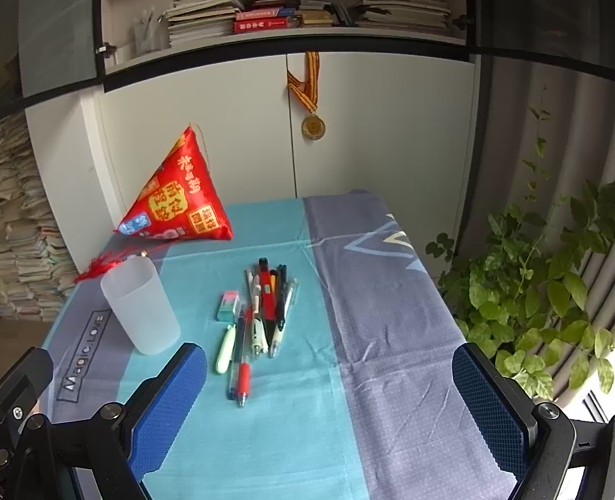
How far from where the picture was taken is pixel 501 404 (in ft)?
0.216

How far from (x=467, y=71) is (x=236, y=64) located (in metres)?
0.617

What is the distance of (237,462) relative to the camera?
22.2 cm

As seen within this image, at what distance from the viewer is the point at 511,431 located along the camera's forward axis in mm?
58

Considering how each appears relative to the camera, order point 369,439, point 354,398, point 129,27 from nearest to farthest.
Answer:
point 369,439
point 354,398
point 129,27

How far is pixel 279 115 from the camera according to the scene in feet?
2.395

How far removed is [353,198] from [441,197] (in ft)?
1.396

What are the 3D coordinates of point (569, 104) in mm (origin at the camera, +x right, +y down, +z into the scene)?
(569, -330, 443)

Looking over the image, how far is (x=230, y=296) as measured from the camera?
15.51 inches

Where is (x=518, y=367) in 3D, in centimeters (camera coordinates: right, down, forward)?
(37.4, 21.0, 43.2)

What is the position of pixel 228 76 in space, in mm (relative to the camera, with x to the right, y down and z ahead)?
(-201, -424, 660)

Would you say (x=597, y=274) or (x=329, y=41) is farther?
(x=329, y=41)

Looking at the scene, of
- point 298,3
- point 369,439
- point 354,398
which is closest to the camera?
point 369,439

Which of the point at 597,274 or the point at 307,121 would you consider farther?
the point at 307,121

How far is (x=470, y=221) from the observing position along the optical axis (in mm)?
952

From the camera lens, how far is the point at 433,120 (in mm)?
759

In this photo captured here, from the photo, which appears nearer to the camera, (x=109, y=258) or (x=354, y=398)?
(x=354, y=398)

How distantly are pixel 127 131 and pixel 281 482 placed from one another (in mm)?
849

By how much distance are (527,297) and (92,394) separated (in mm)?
747

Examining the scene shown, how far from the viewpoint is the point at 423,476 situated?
195 millimetres

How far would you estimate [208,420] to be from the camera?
0.844 feet

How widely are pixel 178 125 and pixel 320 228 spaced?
492mm

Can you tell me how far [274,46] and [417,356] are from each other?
73.0cm
